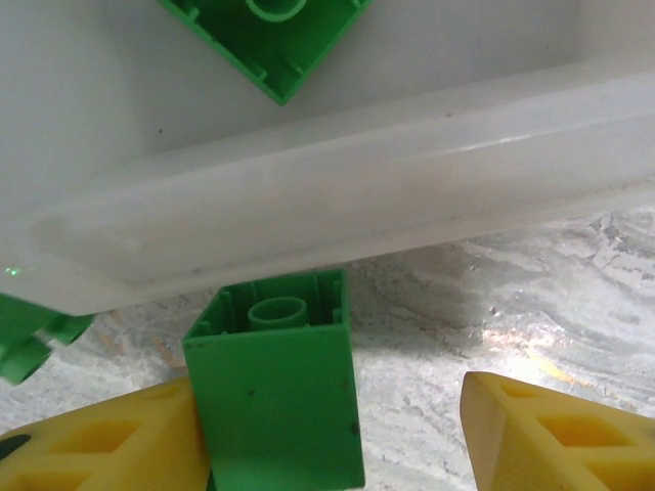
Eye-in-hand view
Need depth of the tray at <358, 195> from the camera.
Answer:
5.6 centimetres.
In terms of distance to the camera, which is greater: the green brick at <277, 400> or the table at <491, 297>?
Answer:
The table.
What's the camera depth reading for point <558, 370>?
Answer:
11.0 centimetres.
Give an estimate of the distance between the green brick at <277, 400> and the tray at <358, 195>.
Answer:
4.4 centimetres.
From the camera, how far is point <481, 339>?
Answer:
10.8 centimetres.
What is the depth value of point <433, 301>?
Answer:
10.5 centimetres.
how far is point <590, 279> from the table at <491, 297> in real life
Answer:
2.6 centimetres.
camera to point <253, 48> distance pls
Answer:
7.6 centimetres.
